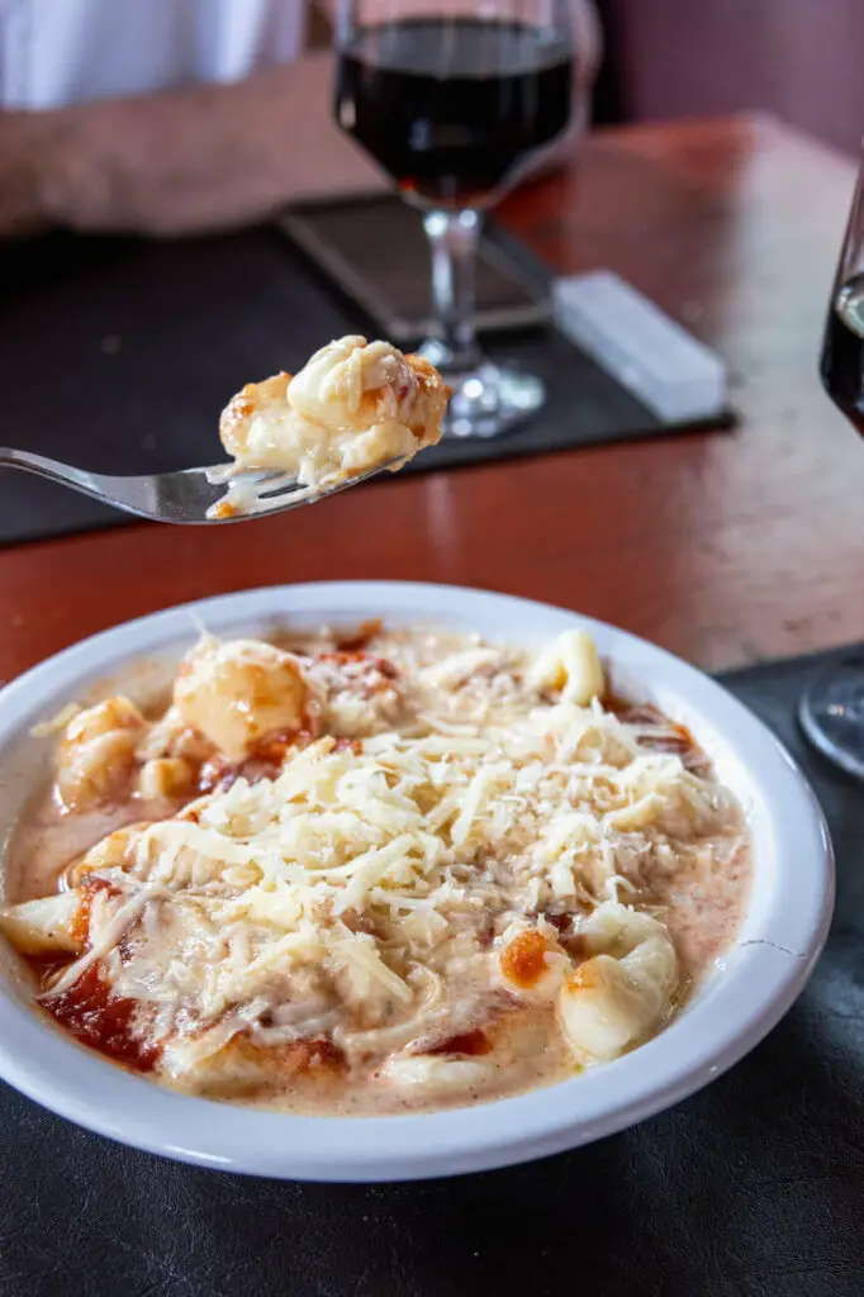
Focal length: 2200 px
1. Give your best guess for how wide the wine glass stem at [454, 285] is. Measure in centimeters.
My estimate is 1.4 centimeters.
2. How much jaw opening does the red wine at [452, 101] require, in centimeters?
Maybe 7.3 centimeters.
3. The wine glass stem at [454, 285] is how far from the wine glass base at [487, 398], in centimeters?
They're about 4.7 centimeters apart.
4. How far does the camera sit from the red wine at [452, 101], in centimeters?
67.6 centimeters.
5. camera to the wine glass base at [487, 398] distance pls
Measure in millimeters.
That's 715 millimeters.
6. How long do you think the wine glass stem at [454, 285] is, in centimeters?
It measures roughly 5.3 centimeters.
